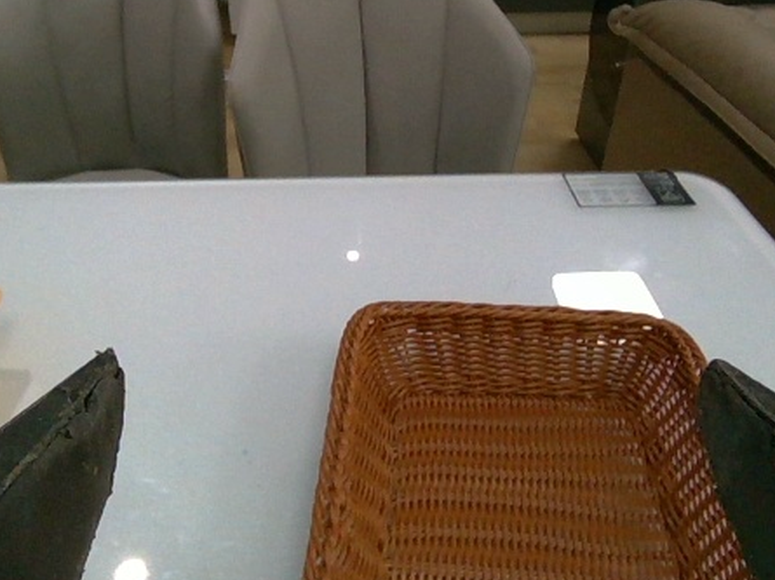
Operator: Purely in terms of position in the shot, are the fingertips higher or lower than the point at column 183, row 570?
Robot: Higher
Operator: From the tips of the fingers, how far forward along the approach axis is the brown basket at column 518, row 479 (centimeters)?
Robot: ~23.8 centimeters
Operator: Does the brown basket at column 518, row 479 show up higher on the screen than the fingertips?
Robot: No
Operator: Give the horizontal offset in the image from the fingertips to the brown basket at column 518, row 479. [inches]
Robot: Right: 4.0 inches
